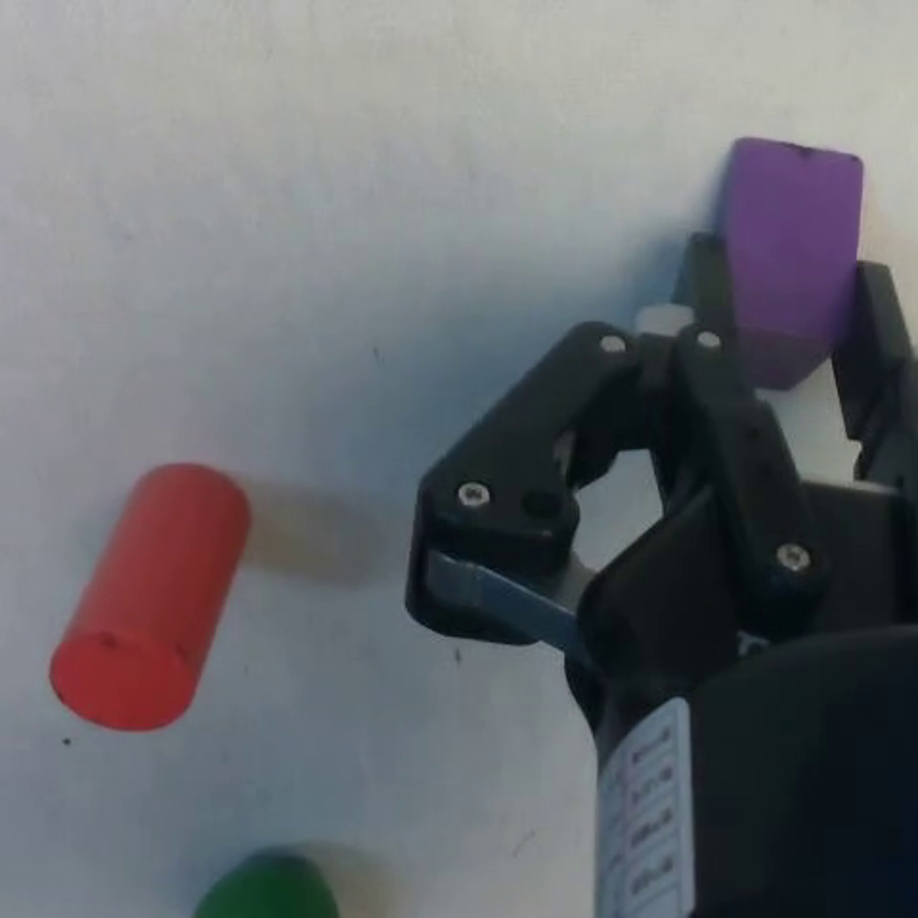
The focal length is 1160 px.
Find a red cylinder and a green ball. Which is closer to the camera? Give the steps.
Red cylinder: pixel (129, 658), depth: about 23.5 cm
Green ball: pixel (270, 884), depth: about 34.6 cm
Compare the depths: 23.5 < 34.6
Closer: red cylinder
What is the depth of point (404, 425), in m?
0.279
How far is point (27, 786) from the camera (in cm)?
33.9
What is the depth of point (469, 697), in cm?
33.4
